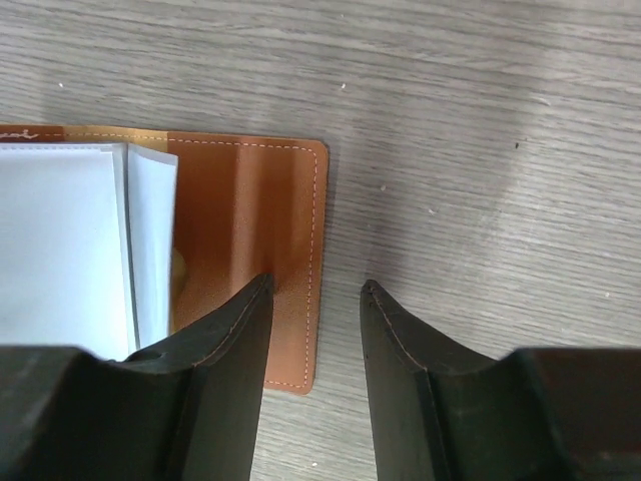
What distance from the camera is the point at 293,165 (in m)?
0.140

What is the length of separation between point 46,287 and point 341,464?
0.148 metres

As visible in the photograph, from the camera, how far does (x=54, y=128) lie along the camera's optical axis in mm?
149

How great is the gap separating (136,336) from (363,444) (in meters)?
0.107

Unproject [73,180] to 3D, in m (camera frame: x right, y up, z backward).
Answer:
(-0.094, 0.022, -0.147)

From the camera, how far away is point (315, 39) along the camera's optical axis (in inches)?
5.09

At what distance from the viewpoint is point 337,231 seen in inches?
5.76

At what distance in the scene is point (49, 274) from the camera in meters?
0.159

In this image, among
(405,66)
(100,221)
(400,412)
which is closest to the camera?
(400,412)

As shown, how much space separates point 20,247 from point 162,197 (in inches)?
2.93

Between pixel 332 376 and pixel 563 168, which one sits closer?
pixel 563 168

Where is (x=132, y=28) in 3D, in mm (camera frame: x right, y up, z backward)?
(-67, 74, -136)

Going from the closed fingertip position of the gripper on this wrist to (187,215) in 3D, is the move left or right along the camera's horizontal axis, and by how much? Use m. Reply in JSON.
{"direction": "left", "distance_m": 0.049}

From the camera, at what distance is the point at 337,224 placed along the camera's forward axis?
0.477 ft

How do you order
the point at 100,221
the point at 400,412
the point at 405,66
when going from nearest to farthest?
the point at 400,412, the point at 405,66, the point at 100,221

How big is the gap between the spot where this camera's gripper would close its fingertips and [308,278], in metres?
0.005

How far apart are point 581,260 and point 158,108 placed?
0.161m

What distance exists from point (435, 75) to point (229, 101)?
71 mm

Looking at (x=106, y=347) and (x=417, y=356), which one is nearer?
(x=417, y=356)

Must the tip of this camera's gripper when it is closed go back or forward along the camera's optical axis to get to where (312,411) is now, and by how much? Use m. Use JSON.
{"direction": "forward", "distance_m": 0.020}

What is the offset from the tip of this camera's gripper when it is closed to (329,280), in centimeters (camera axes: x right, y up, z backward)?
(0.5, 0.3, -0.2)

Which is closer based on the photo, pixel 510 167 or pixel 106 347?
pixel 510 167

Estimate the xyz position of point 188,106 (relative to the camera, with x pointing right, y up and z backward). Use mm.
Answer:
(-48, 48, -141)

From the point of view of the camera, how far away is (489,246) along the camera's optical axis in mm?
139

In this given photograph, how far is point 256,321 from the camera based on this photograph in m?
0.113

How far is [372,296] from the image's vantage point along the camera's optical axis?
122 mm

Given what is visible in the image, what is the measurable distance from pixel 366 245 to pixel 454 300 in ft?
0.128
